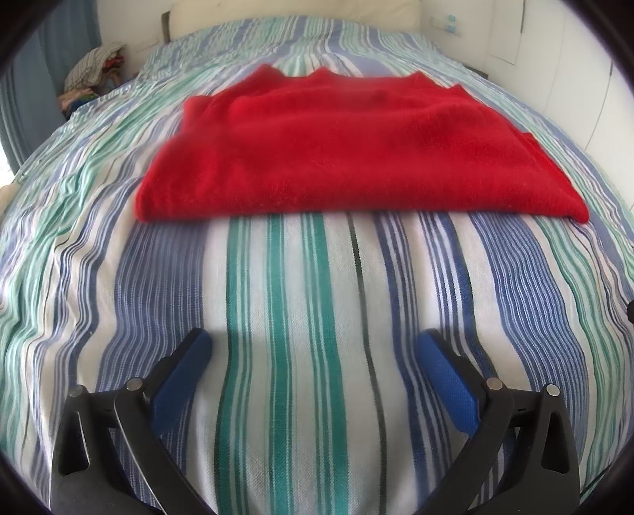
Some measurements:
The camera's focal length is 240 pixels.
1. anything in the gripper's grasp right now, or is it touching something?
No, the jaws are open with nothing held between them.
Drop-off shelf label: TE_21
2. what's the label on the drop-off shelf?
TE_21
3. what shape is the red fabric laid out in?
It's a wide, flat, roughly trapezoid shape with an uneven far edge.
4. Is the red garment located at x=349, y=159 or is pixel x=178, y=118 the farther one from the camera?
pixel x=178, y=118
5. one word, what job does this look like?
Folding
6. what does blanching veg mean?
Briefly boiling, then chilling in ice water
